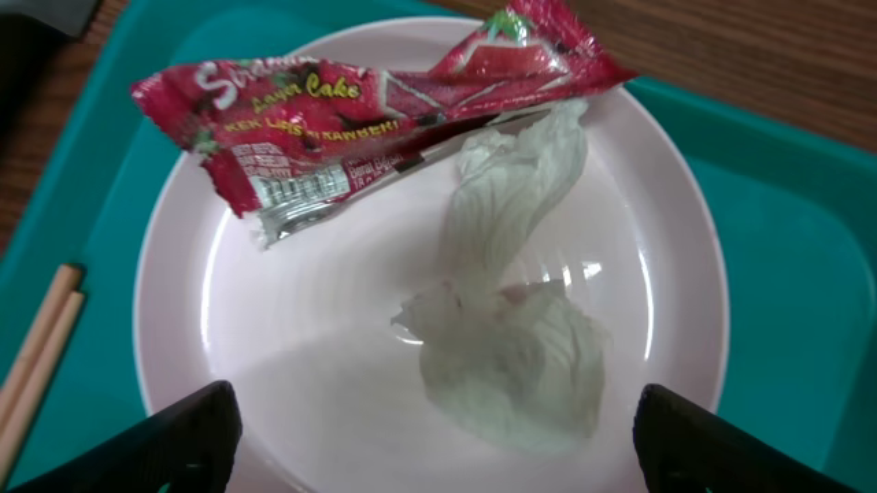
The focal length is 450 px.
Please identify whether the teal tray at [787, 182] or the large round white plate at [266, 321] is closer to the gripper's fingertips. the large round white plate
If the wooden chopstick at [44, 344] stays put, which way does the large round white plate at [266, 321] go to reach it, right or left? left
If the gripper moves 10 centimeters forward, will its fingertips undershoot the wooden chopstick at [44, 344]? no
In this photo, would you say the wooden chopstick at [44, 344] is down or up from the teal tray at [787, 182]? down
